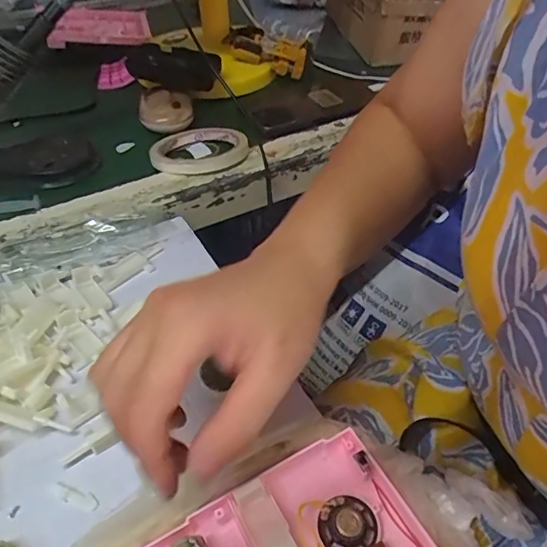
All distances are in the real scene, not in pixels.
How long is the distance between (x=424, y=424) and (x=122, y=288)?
0.25 meters

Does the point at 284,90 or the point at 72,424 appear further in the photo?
the point at 284,90

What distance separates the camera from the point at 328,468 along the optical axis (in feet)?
0.86

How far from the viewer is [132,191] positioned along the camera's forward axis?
458 millimetres

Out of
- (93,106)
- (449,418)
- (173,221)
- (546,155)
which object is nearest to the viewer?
(546,155)

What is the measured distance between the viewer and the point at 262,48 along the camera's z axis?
0.65 m

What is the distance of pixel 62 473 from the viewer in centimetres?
29.1

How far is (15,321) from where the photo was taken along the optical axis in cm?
34.7

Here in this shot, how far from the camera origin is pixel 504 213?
0.23 metres

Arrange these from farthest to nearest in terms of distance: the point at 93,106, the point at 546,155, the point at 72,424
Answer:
the point at 93,106 → the point at 72,424 → the point at 546,155

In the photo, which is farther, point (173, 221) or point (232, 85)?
point (232, 85)

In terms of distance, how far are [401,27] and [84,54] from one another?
0.43 meters

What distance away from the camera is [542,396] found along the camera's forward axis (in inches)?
8.95

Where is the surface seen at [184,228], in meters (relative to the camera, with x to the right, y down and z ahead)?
(-0.080, -0.041, 0.442)

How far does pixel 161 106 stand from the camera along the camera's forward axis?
22.29 inches

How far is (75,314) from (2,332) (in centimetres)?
4.9

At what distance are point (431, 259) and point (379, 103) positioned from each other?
46.8 cm

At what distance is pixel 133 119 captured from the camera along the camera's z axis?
56.8 cm

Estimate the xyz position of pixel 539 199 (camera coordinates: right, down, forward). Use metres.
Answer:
(0.113, -0.031, 0.210)

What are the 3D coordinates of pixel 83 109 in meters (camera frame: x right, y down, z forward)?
(-0.226, -0.195, 0.589)

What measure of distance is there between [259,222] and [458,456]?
29.3cm

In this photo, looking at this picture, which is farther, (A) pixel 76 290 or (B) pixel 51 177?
(B) pixel 51 177
